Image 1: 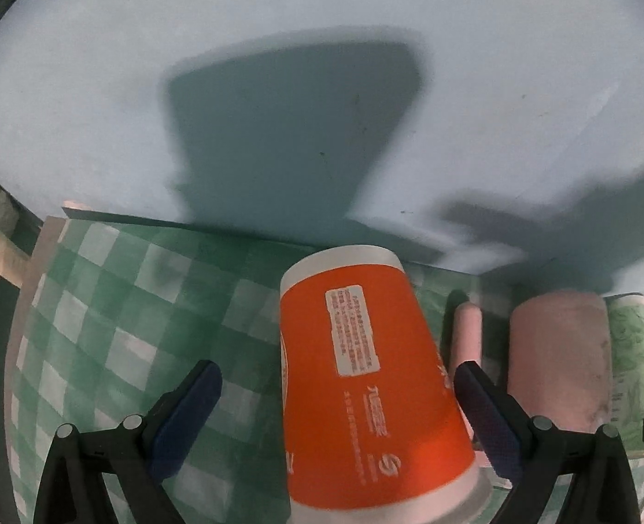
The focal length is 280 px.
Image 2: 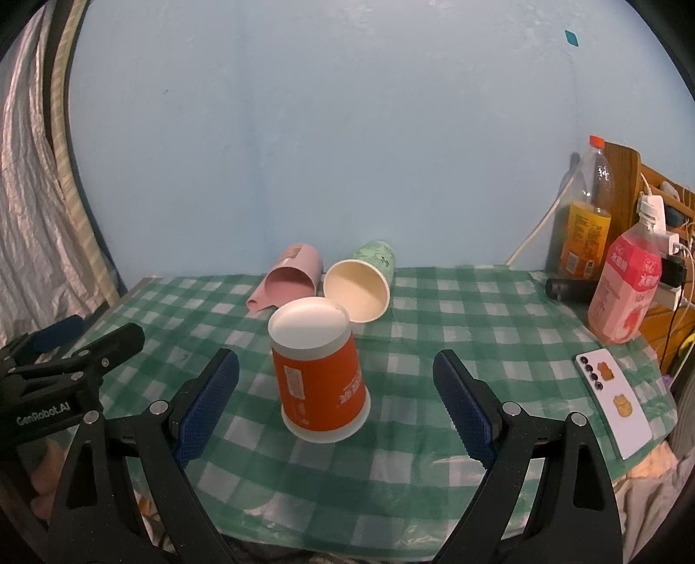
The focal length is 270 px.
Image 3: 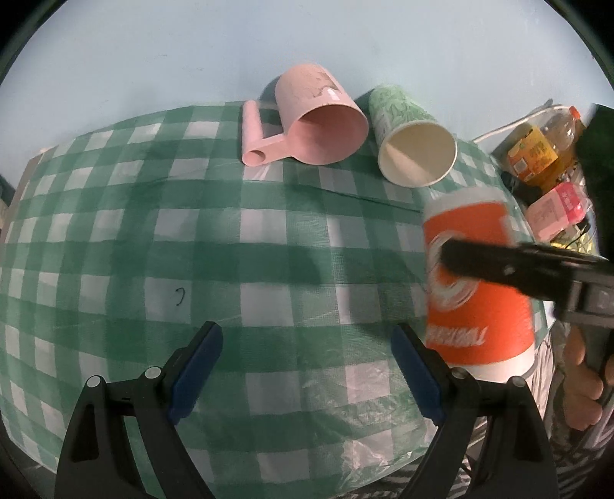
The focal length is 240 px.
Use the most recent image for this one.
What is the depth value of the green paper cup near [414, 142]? Around 8.9 inches.
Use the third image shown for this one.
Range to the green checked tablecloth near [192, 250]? The depth is 6.2 inches.
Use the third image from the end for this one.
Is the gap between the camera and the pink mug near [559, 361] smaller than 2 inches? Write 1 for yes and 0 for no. 0
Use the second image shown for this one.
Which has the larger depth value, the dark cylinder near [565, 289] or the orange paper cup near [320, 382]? The more distant is the dark cylinder.
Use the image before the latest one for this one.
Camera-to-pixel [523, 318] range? It's roughly 12.0 inches from the lens.
